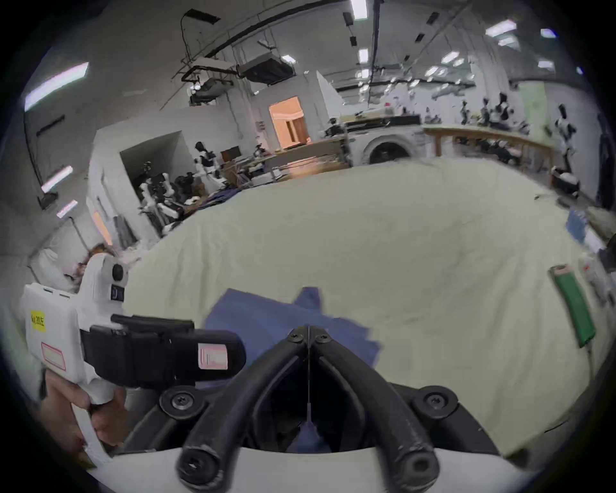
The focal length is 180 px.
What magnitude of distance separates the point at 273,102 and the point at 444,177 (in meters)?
6.768

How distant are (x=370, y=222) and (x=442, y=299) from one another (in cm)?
24.3

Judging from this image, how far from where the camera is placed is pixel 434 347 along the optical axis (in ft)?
0.489

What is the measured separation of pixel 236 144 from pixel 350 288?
22.089ft

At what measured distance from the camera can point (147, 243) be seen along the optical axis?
114.21 inches

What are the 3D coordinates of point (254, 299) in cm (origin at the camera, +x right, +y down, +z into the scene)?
(-8.8, 8.7, 28.6)

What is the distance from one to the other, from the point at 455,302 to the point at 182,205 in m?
3.517

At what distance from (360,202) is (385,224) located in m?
0.150

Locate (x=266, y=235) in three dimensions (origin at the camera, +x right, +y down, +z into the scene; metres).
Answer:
(-0.115, -0.032, 0.491)

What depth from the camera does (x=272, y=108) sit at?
5.342m

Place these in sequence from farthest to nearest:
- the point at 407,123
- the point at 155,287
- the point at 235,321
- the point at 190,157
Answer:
the point at 190,157, the point at 407,123, the point at 155,287, the point at 235,321

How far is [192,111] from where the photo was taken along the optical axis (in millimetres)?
3717

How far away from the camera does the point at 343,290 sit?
0.262m

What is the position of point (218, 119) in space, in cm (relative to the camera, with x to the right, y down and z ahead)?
(-295.3, -419.1, 460.9)

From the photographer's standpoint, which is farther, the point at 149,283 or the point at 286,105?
the point at 286,105

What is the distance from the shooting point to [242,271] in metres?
0.379

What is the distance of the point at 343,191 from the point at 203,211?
0.900 m

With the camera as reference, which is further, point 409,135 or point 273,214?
point 409,135

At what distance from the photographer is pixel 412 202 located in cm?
42.2

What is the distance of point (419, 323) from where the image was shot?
0.180m

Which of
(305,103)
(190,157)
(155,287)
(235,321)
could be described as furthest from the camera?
(305,103)

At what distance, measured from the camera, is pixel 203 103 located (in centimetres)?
421.3

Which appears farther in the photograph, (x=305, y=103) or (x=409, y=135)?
(x=305, y=103)
